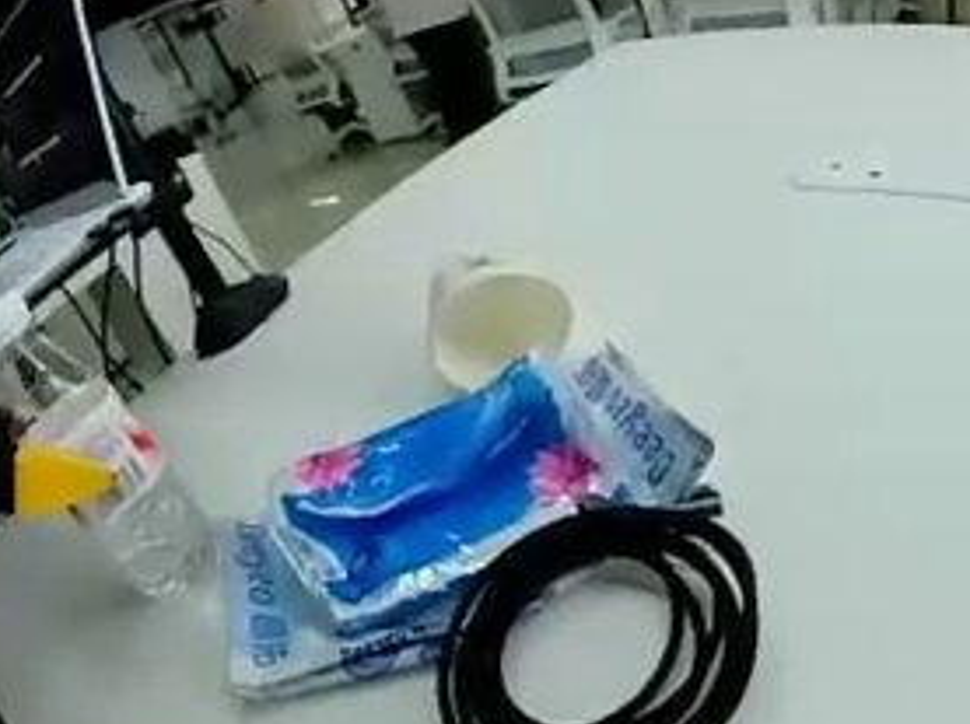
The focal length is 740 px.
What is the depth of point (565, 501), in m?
0.296
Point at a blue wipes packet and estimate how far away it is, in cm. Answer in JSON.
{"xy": [386, 519], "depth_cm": 30.6}
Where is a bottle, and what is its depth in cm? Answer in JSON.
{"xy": [152, 526], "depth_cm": 33.8}
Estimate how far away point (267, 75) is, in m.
4.422
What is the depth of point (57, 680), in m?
0.354
